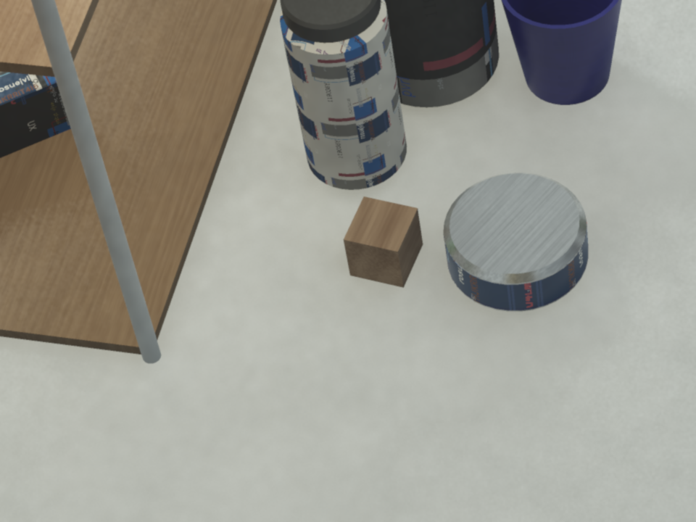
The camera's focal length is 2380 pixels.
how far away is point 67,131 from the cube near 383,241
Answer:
Approximately 0.25 metres.
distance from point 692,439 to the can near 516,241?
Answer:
Approximately 0.16 metres.
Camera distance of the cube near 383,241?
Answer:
Approximately 1.41 metres.
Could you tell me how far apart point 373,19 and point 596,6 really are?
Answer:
Approximately 0.19 metres.
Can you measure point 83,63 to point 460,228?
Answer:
Approximately 0.31 metres.
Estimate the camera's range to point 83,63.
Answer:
Approximately 1.57 metres.
